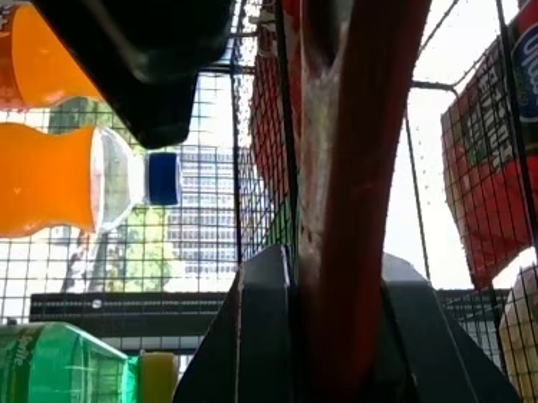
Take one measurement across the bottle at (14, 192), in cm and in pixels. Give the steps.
Actual span ≈ 5.9 cm
Opposite edges: (14, 124), (14, 235)
Apparent span = 235 − 124 = 111 px
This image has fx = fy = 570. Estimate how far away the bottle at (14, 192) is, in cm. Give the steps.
Distance = focal length × actual span / apparent span = 570 × 5.9 / 111 = 30.3 cm
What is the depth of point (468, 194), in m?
0.361
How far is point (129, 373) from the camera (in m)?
0.268
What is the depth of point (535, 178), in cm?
29.4
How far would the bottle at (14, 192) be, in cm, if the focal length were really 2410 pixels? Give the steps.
Distance = focal length × actual span / apparent span = 2410 × 5.9 / 111 = 128.1 cm
